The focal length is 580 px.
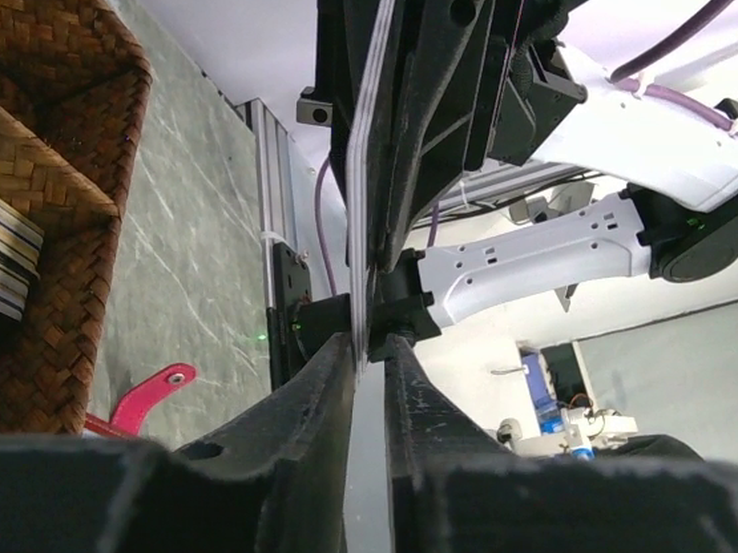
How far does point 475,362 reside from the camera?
8.634 feet

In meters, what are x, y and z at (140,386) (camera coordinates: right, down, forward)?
(-0.131, 0.063, 0.335)

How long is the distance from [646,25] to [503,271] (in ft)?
1.456

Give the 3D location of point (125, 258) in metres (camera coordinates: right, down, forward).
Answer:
(-0.158, -0.012, 0.381)

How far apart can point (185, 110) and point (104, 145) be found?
0.237 m

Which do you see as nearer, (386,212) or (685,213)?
(386,212)

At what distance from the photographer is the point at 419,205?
0.197 meters

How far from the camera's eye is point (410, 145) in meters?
0.167

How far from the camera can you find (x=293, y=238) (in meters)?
0.662

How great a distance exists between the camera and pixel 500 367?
2.642m

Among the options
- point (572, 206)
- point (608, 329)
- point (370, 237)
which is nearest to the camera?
point (370, 237)

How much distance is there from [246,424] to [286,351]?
470mm

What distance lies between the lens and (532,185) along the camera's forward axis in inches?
34.89

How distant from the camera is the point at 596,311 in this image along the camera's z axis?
2532 millimetres

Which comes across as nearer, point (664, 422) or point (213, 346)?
point (213, 346)

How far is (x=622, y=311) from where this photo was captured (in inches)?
101.84

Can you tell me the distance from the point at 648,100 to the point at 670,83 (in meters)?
0.589

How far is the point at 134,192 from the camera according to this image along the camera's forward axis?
40.9 cm

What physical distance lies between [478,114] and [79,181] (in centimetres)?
16.5

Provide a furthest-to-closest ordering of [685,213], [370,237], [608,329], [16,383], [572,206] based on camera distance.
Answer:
1. [608,329]
2. [572,206]
3. [685,213]
4. [16,383]
5. [370,237]

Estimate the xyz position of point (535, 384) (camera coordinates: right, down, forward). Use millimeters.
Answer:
(785, 509, 2669)

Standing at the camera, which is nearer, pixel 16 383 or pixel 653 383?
pixel 16 383

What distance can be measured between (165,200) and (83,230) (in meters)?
0.183
